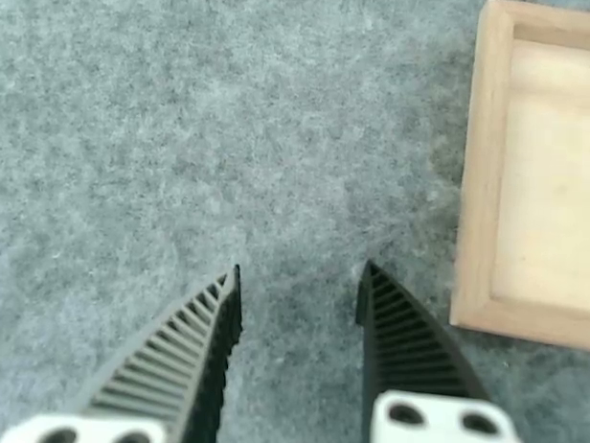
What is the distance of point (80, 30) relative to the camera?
0.170m

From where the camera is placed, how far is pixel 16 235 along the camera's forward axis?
153 millimetres

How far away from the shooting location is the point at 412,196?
0.511ft

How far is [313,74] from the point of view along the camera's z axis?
166 mm

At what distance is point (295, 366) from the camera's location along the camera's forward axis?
143 millimetres

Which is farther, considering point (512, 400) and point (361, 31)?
point (361, 31)

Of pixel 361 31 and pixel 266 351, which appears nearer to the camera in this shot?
pixel 266 351

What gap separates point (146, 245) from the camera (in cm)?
15.2

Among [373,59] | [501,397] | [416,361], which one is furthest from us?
[373,59]

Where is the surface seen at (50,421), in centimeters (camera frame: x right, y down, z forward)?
(-4.1, 3.3, 7.1)

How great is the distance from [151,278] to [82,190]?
42mm

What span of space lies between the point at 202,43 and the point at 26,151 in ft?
0.252

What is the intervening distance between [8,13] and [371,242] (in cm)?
16.8

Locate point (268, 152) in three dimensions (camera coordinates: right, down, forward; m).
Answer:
(-0.010, -0.025, 0.160)

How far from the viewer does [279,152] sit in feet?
0.524

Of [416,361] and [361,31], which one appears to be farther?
[361,31]

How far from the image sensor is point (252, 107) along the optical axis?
0.163 metres

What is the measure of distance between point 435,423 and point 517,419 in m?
0.087

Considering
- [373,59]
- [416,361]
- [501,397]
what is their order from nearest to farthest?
[416,361]
[501,397]
[373,59]

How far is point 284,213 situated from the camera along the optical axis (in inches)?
6.09

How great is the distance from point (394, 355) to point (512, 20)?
0.139 m

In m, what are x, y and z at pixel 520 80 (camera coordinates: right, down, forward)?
(0.083, -0.052, 0.162)

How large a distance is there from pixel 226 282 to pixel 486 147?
0.326 ft
